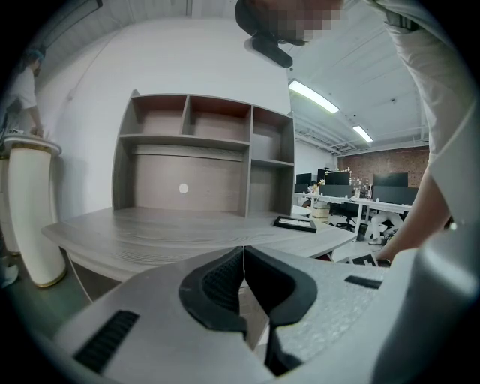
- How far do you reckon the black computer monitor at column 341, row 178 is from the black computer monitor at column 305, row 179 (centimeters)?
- 121.8 cm
